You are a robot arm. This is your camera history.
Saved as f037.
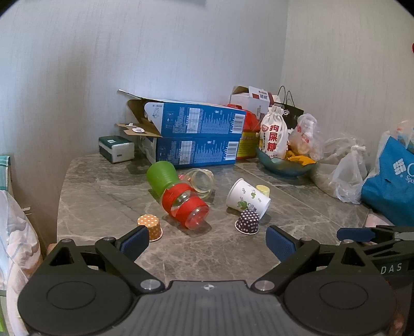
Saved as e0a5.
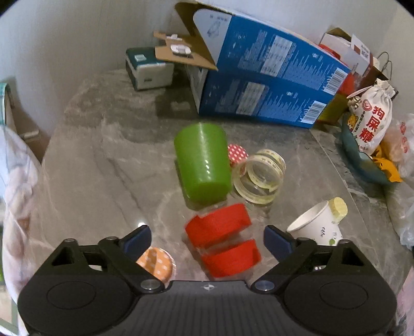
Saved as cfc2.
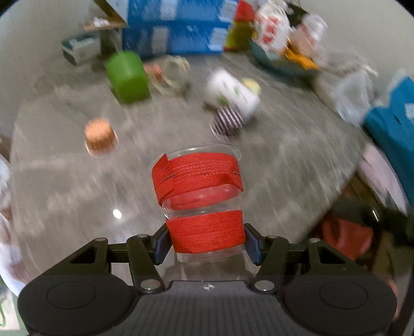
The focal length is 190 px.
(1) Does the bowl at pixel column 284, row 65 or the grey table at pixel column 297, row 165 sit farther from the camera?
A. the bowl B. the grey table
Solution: A
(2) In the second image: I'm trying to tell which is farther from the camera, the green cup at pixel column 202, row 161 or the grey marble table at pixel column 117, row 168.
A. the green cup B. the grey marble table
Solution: B
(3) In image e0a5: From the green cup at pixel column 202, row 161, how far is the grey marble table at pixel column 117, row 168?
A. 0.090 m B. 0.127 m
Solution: B
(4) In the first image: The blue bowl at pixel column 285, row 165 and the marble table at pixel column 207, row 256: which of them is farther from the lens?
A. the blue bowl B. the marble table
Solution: A
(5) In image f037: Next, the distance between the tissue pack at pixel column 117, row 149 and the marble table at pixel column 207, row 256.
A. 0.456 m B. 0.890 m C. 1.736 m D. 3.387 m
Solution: A
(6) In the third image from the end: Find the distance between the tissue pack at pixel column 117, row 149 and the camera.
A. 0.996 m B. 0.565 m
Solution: B
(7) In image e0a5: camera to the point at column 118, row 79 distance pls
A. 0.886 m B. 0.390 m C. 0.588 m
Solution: B
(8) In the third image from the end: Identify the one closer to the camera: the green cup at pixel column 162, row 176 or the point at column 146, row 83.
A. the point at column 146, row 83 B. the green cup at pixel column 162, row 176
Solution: B
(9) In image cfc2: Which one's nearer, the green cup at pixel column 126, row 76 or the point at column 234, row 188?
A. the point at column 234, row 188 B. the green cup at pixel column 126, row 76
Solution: A
